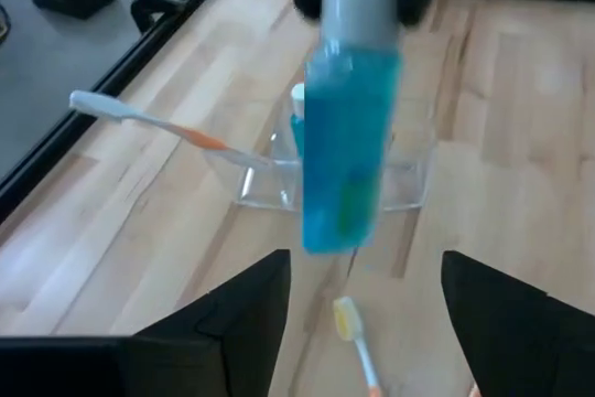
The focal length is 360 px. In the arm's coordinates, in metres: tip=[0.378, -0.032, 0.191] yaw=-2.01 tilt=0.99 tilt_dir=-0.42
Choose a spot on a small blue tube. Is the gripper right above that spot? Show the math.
Small blue tube: pixel (347, 143)
Going straight down, the gripper lands at: (358, 381)
Gap right in the picture ≈ -0.005 m
Gap up in the picture ≈ 0.023 m
Picture right, in the arm's axes = (cos(yaw), sin(yaw)) = (cos(-2.01), sin(-2.01)) = (-0.425, -0.905)
Picture up, in the arm's axes = (-sin(yaw), cos(yaw)) = (0.905, -0.425)
Move = gap right * picture right + gap up * picture up = -0.005 * (-0.425, -0.905) + 0.023 * (0.905, -0.425) = (0.023, -0.005) m
Target = tip + move = (0.378, -0.032) + (0.023, -0.005) = (0.401, -0.037) m
Distance to move = sqrt(0.023^2 + (-0.005)^2) = 0.024 m
Lined up (within 0.02 m)? 0.024 >= 0.02, so no
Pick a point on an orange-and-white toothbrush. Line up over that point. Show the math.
Orange-and-white toothbrush: pixel (154, 121)
Going straight down, the gripper lands at: (358, 381)
Gap right in the picture ≈ -0.136 m
Gap up in the picture ≈ 0.142 m
Picture right, in the arm's axes = (cos(yaw), sin(yaw)) = (cos(-2.01), sin(-2.01)) = (-0.425, -0.905)
Picture up, in the arm's axes = (-sin(yaw), cos(yaw)) = (0.905, -0.425)
Move = gap right * picture right + gap up * picture up = -0.136 * (-0.425, -0.905) + 0.142 * (0.905, -0.425) = (0.186, 0.063) m
Target = tip + move = (0.378, -0.032) + (0.186, 0.063) = (0.564, 0.031) m
Distance to move = sqrt(0.186^2 + 0.063^2) = 0.196 m
Lined up before the move (within 0.02 m)? 0.196 >= 0.02, so no
